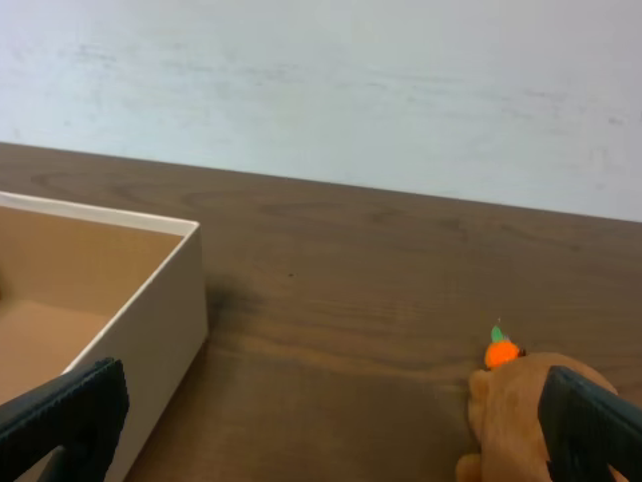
Give me the depth of the brown plush toy @ [519, 400].
[1] 23.0 centimetres [2] 15.4 centimetres
Answer: [1]
Say the depth of the pale wall @ [344, 93].
[1] 26.8 centimetres [2] 54.7 centimetres
Answer: [2]
I want to know how far the surface at [508, 276] is from the camera.
[1] 11.3 centimetres [2] 22.5 centimetres [3] 44.5 centimetres [4] 5.7 centimetres
Answer: [3]
Is the surface at [58, 176] at less than 25 centimetres from the camera?
[1] No [2] Yes
Answer: [1]
the depth at the surface at [492, 139]?
[1] 355.6 centimetres [2] 191.0 centimetres [3] 55.1 centimetres [4] 102.6 centimetres
Answer: [3]
Guess how far the surface at [191, 205] is from the lens.
[1] 188.5 centimetres [2] 99.7 centimetres [3] 52.8 centimetres [4] 356.4 centimetres
Answer: [3]
When you look at this photo, can you tell me which of the two, the surface at [79, 23] or the surface at [280, 391], is positioned farther away from the camera that took it?
[1] the surface at [79, 23] [2] the surface at [280, 391]
Answer: [1]
At what distance from the camera does the surface at [443, 240] appear?
[1] 93.5 centimetres [2] 50.2 centimetres
Answer: [2]
